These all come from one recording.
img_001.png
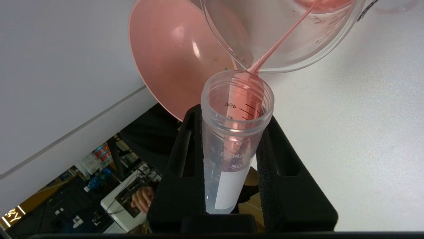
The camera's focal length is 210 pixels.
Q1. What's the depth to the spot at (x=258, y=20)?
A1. 8.8 inches

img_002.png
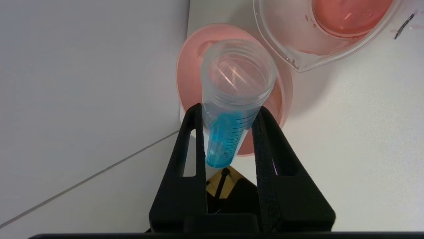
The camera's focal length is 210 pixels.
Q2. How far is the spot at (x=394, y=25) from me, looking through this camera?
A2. 7.1 inches

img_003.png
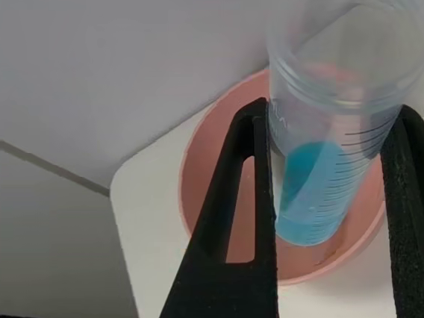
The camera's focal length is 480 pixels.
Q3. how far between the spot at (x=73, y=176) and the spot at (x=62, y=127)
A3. 2.8 inches

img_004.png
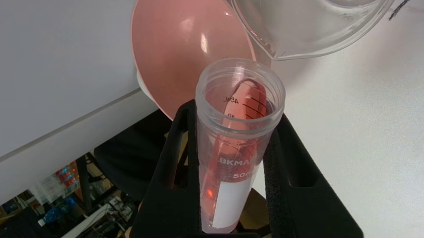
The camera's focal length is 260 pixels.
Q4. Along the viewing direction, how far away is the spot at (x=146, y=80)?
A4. 11.3 inches

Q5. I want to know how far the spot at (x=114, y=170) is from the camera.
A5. 37.7 inches

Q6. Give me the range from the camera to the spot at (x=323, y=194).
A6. 3.0 inches

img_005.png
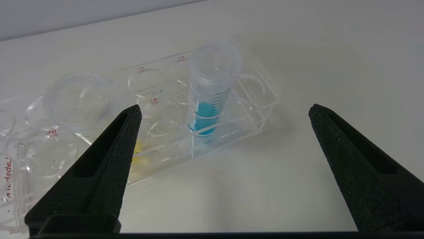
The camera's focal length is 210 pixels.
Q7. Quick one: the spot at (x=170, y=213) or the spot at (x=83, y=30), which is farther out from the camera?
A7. the spot at (x=83, y=30)

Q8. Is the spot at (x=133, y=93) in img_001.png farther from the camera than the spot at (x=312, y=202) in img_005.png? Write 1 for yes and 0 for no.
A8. 1

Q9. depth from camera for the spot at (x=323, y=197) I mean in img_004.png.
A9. 2.9 inches

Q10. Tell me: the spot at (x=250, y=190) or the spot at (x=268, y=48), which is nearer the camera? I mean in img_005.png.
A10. the spot at (x=250, y=190)

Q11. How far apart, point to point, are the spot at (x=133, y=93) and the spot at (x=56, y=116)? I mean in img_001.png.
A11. 6.0 inches

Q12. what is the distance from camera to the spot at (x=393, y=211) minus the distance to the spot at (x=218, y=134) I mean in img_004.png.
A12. 6.7 inches

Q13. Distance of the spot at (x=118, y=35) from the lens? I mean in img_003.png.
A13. 14.2 inches

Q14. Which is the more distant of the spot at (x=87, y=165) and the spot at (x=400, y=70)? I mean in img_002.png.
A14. the spot at (x=87, y=165)

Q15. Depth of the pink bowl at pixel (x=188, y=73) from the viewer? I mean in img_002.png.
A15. 11.1 inches

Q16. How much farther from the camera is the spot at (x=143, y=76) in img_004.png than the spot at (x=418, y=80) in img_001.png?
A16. 4.5 inches

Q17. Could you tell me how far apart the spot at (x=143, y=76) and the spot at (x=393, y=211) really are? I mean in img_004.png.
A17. 11.6 inches

